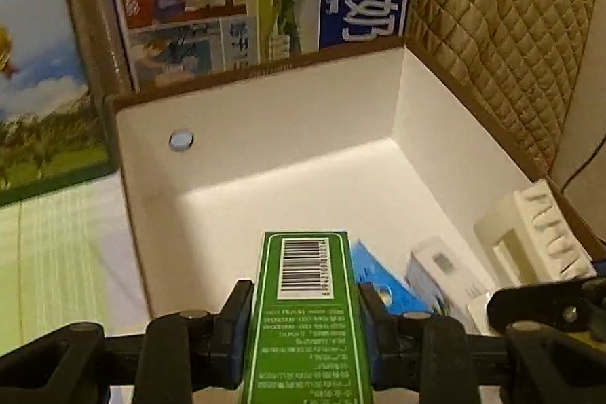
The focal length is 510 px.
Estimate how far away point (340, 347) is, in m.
0.110
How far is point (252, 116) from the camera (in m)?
0.398
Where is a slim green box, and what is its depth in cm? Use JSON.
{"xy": [307, 375], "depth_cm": 10.2}
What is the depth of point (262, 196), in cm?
43.2
